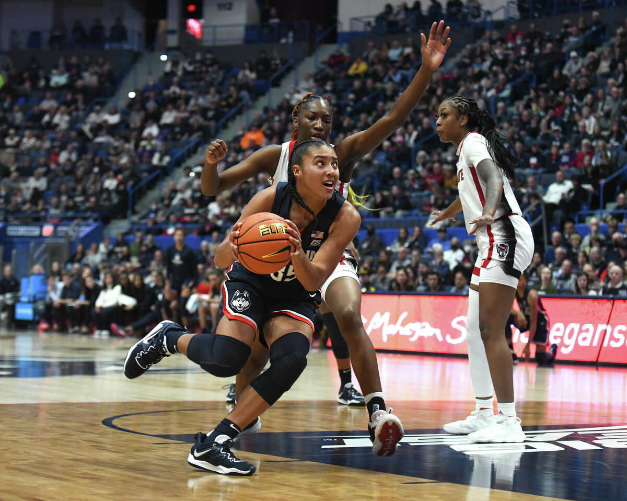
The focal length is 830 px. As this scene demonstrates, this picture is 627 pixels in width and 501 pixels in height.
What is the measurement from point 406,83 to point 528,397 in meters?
15.0

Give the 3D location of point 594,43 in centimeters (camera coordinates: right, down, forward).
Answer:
(641, -472, 1905)

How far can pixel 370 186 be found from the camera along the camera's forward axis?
1775 cm

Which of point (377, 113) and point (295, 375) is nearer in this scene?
point (295, 375)

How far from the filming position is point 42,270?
20203mm

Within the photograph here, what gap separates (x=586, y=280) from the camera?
11.8 m

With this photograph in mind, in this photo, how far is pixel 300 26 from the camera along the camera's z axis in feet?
95.0

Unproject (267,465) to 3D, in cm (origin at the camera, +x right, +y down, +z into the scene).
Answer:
(-21, 100, 389)

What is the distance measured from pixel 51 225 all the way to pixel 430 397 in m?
16.8

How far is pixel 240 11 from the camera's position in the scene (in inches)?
1166

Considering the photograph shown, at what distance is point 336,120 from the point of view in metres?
21.0

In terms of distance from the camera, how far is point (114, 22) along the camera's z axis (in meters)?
31.4

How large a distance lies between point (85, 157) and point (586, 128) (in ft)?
48.9

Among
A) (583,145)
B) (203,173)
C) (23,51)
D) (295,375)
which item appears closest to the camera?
(295,375)

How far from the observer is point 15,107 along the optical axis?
27516mm

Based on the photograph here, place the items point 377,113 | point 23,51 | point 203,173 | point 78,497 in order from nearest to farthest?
point 78,497
point 203,173
point 377,113
point 23,51

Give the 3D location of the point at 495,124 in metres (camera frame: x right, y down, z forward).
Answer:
(1.20, -0.83, 5.50)

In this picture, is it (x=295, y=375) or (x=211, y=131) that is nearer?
(x=295, y=375)

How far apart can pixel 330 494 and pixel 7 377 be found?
215 inches

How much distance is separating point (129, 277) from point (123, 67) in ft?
48.2

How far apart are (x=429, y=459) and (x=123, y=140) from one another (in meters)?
22.7

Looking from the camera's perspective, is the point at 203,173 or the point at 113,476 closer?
the point at 113,476

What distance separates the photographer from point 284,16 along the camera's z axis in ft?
101
